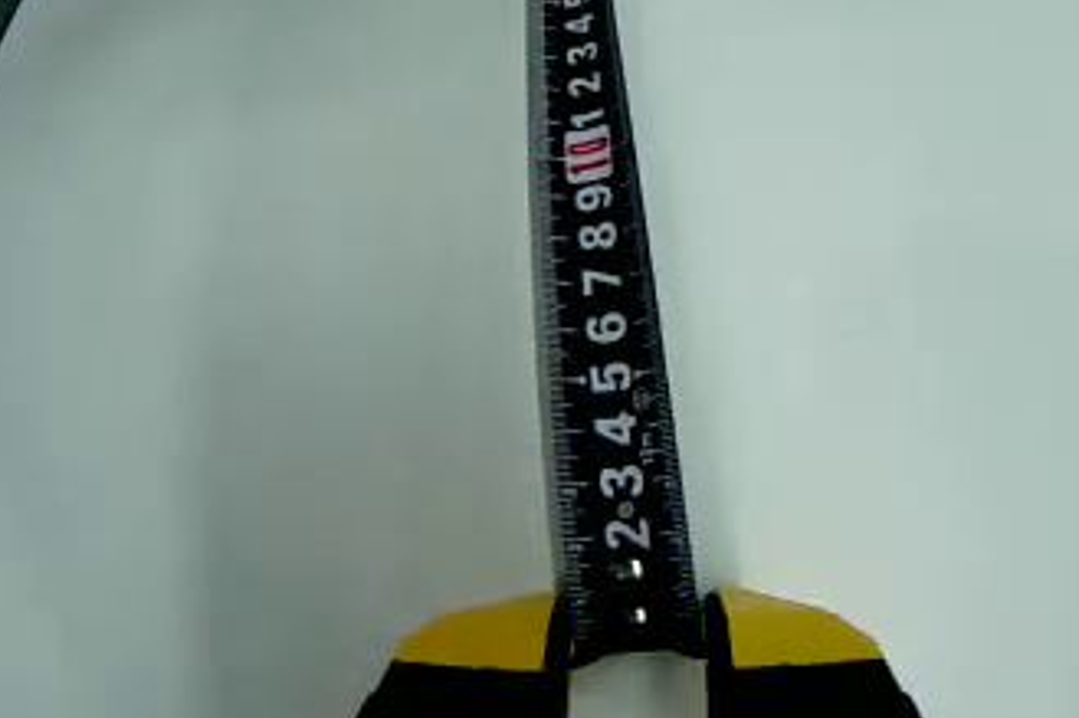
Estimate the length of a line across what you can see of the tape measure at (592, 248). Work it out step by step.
Actual size ≈ 2.4 cm
Edge pixels: (537, 254), (648, 243)
Apparent size = √((648 - 537)² + (254 - 243)²) = 112 px
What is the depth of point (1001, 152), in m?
0.166
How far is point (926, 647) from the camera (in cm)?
12.2
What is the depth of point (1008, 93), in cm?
17.3
